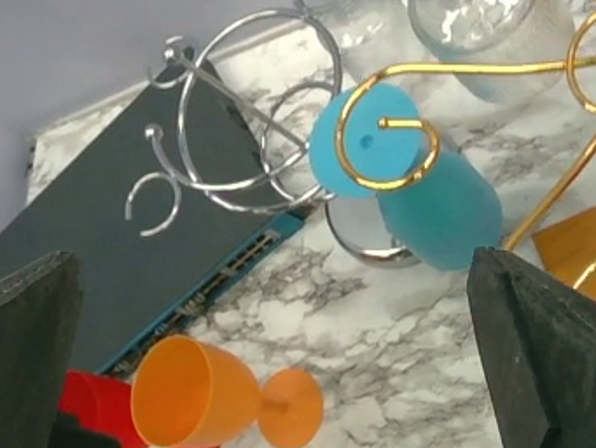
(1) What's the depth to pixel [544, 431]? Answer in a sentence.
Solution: Relative to the camera, pixel [544, 431] sits at a depth of 11.0 centimeters.
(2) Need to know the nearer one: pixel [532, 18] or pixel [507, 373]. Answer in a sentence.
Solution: Comparing pixel [532, 18] with pixel [507, 373], the nearer to the camera is pixel [507, 373].
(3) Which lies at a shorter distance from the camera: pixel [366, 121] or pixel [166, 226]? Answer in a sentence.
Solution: In the depth comparison of pixel [366, 121] and pixel [166, 226], the closer one is pixel [366, 121].
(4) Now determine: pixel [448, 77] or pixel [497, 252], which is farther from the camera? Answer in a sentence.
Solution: Of pixel [448, 77] and pixel [497, 252], the one farther from the camera is pixel [448, 77].
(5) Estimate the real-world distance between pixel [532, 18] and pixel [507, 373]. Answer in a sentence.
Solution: Between pixel [532, 18] and pixel [507, 373], the distance is 23.1 centimeters.
